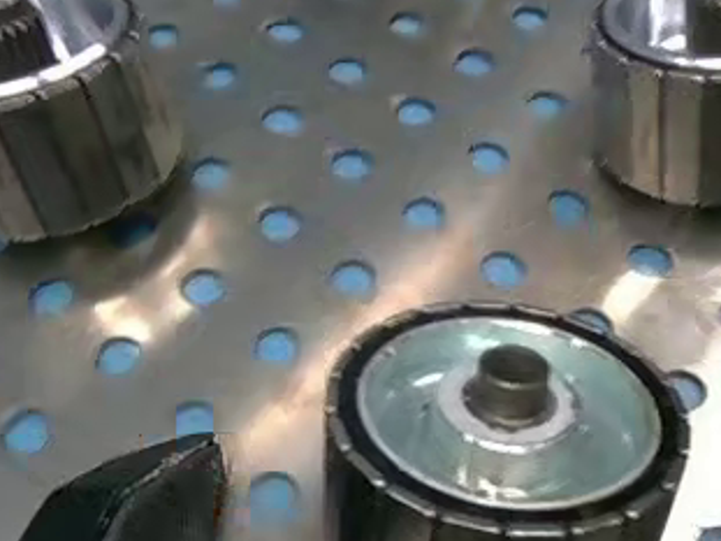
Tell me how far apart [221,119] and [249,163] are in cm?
1.2

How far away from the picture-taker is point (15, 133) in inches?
4.95

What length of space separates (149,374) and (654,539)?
7.0cm

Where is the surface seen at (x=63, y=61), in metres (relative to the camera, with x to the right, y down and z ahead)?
(-0.040, -0.028, 0.130)

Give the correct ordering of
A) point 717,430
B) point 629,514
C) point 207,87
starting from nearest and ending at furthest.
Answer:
point 629,514
point 717,430
point 207,87

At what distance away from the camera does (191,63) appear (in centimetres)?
16.7

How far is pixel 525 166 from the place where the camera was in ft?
0.470

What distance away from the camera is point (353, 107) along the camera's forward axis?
15.6 cm

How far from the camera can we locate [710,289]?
0.409 ft

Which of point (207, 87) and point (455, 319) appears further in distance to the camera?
point (207, 87)

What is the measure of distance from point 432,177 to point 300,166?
0.070 ft

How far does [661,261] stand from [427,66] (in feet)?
0.184

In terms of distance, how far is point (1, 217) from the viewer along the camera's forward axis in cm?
13.2

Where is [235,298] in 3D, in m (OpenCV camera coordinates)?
(-0.018, 0.004, 0.133)

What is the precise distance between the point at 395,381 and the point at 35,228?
63 millimetres

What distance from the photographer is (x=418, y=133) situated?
0.151 m

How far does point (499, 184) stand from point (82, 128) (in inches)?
2.40

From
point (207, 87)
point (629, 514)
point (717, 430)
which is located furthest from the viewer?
point (207, 87)

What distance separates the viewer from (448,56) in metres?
0.162

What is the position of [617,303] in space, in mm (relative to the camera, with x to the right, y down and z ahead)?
(36, 5, 125)

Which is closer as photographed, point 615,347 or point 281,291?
point 615,347

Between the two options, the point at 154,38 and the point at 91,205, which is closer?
the point at 91,205

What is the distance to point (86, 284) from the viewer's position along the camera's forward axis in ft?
0.449
